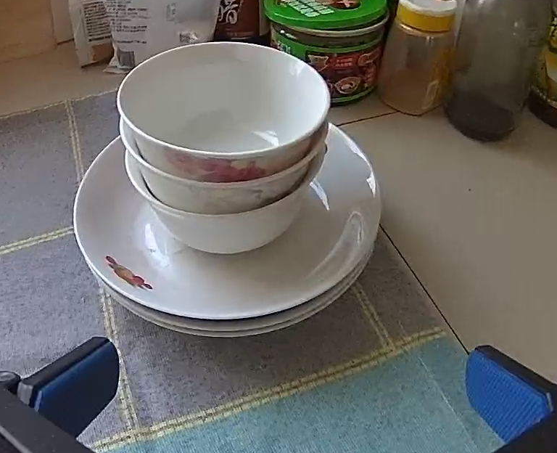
Operator: How far does the camera sit from the spot at (69, 387)?
Robot: 10.9 centimeters
Operator: depth from camera for the spot at (167, 20)
Robot: 44.7 centimeters
Operator: The spot at (86, 391) — depth?
Robot: 11.6 centimeters
Operator: What is the depth value of the spot at (22, 295)?
Robot: 31.6 centimeters
